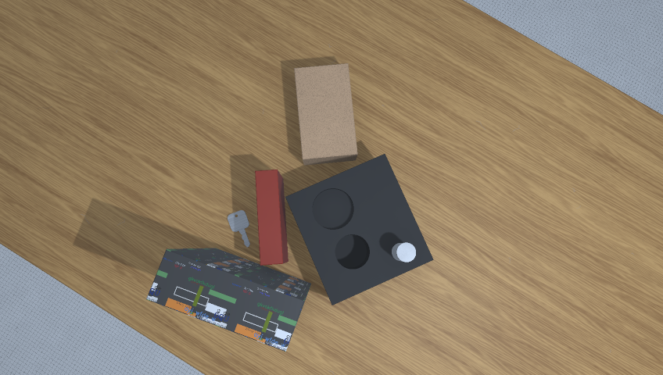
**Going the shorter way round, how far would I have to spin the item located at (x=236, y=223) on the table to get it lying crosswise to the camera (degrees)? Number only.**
69

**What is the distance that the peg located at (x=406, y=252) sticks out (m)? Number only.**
0.04

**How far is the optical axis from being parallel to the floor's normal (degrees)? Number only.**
7

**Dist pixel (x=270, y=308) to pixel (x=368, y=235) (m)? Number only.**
0.18

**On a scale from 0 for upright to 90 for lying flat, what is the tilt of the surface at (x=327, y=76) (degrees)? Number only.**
90

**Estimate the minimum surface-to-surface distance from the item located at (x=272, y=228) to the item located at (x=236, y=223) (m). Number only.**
0.02

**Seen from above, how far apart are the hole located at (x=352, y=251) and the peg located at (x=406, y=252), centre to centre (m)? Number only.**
0.06

